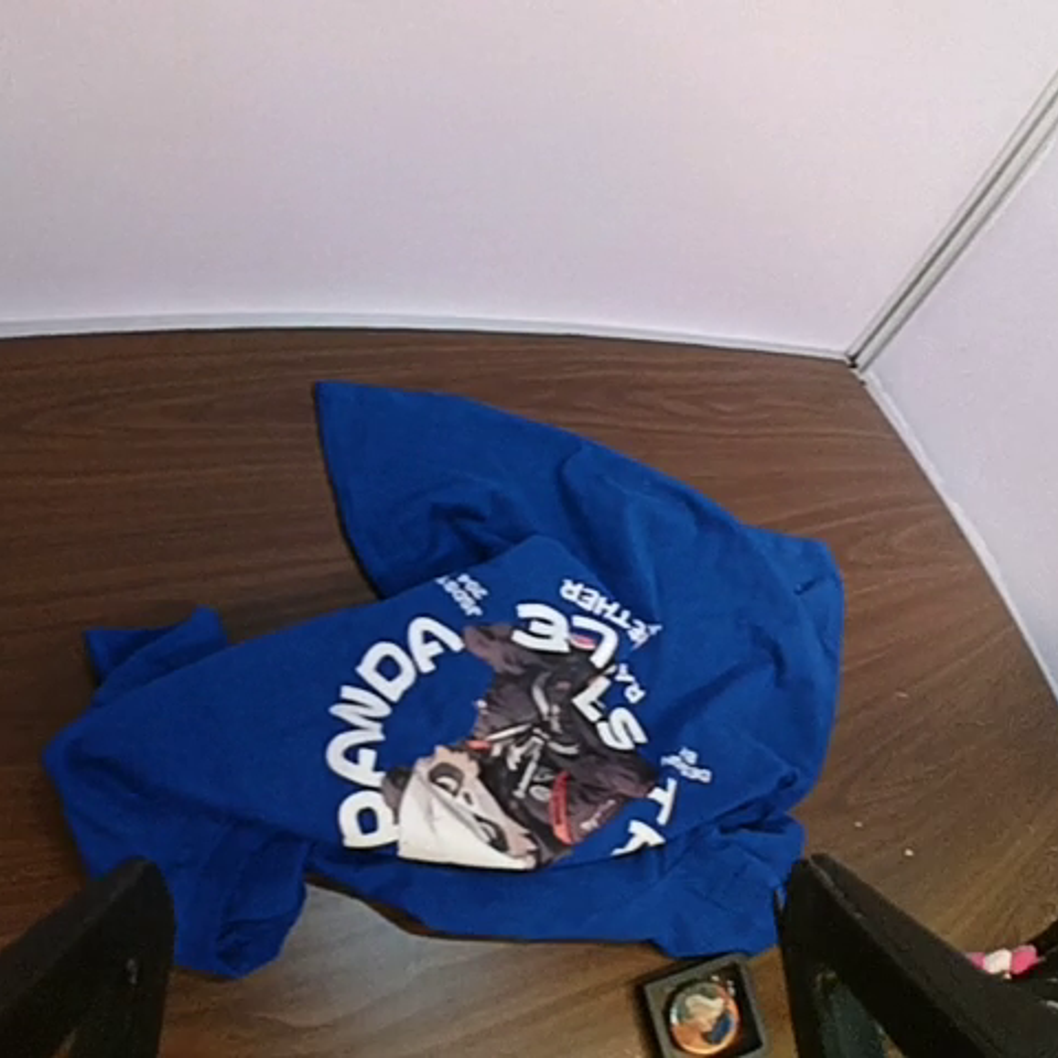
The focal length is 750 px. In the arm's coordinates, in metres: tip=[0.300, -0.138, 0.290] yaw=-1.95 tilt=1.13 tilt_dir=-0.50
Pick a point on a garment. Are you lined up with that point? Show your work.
Garment: pixel (560, 739)
Where the gripper would land if lowered vertically: (324, 1016)
Offset right in the image ≈ 0.123 m
Offset up in the image ≈ 0.166 m
Image right, in the arm's axes = (cos(yaw), sin(yaw)) = (cos(-1.95), sin(-1.95)) = (-0.370, -0.929)
Image up, in the arm's axes = (-sin(yaw), cos(yaw)) = (0.929, -0.370)
Move = offset right · image right + offset up · image up = 0.123 · (-0.370, -0.929) + 0.166 · (0.929, -0.370) = (0.109, -0.176) m
New position = tip + move = (0.300, -0.138) + (0.109, -0.176) = (0.409, -0.314) m
Distance to move = √(0.109² + (-0.176)²) = 0.207 m
Lined up (within 0.02 m)? 0.207 ≥ 0.02, so no
